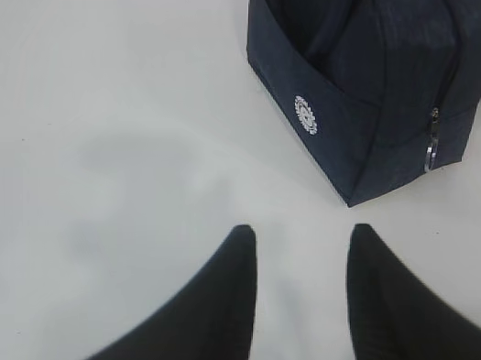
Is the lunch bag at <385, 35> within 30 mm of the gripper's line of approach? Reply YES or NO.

NO.

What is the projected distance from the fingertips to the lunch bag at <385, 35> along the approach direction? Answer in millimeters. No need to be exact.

172 mm.

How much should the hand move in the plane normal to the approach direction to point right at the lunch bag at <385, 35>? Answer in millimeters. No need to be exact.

52 mm to the right / 34 mm up.

